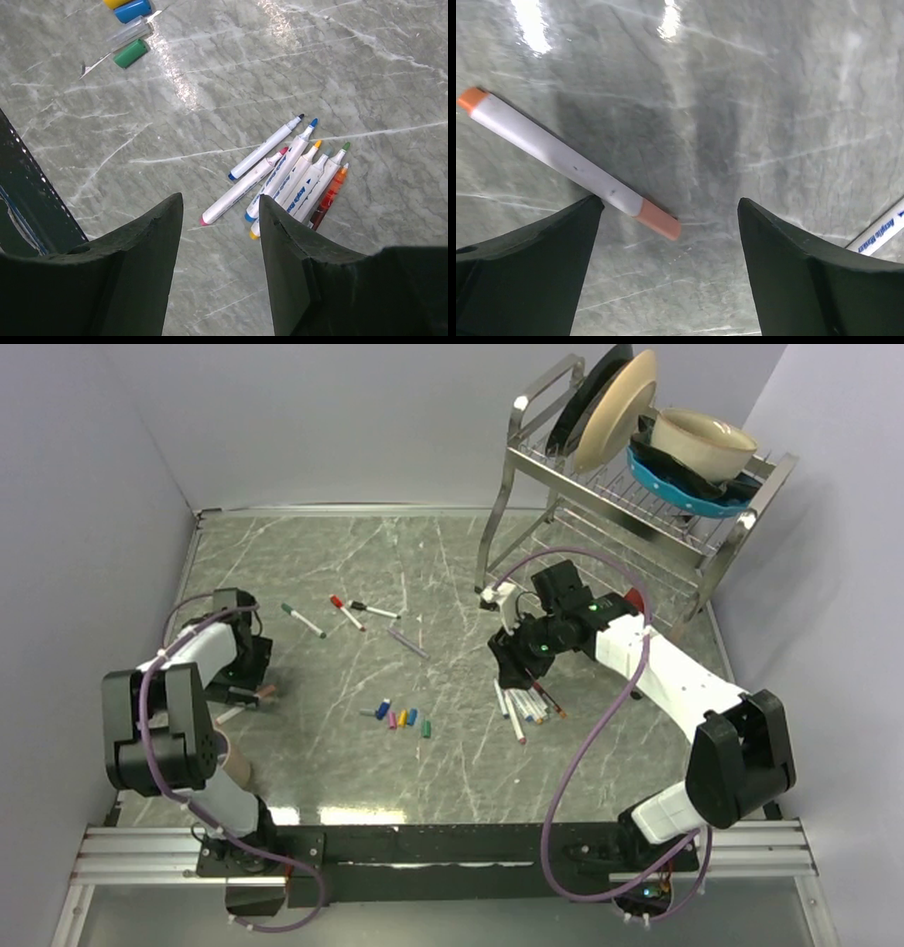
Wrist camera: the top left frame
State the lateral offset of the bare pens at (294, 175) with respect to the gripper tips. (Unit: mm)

62 millimeters right.

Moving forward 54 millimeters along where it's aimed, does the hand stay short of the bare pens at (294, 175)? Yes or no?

Yes

